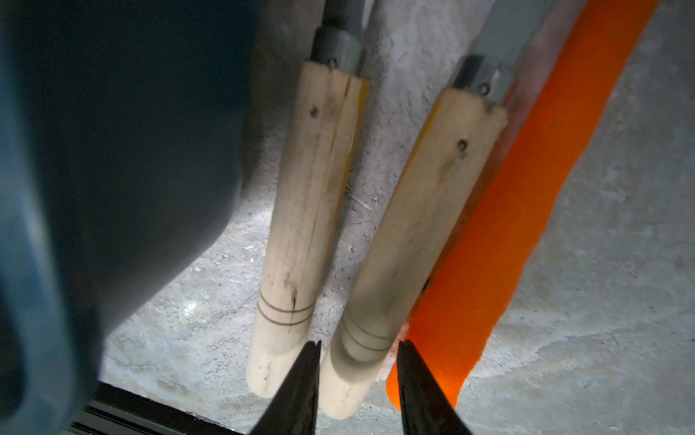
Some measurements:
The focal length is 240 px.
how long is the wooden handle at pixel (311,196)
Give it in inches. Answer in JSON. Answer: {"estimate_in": 4.8}
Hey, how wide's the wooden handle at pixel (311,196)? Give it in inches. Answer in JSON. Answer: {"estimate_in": 0.8}
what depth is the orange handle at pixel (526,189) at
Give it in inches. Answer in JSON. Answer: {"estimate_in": 2.9}
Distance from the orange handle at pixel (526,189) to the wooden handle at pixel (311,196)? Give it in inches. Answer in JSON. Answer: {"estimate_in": 2.5}
